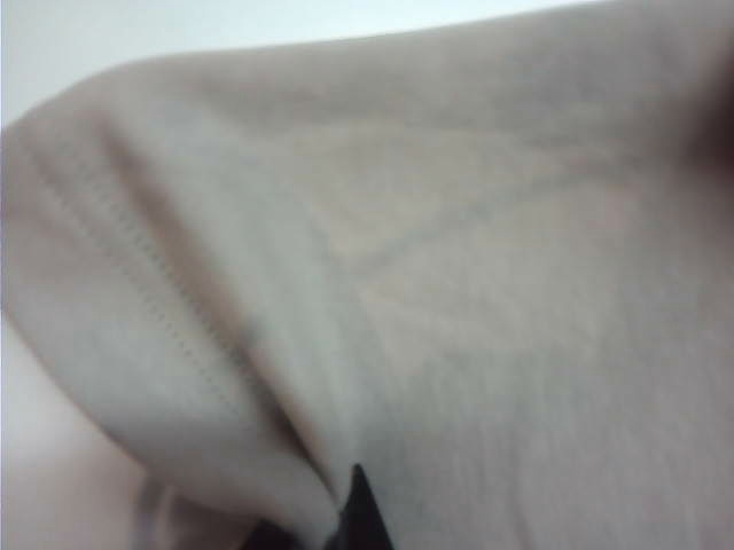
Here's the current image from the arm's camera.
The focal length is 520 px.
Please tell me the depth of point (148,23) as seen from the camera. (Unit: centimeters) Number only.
10.8

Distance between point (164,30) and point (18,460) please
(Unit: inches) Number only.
3.8

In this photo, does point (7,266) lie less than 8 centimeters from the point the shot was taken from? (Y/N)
N

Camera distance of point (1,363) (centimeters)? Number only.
10.9

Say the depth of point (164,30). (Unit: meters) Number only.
0.108

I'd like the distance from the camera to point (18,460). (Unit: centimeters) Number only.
11.0

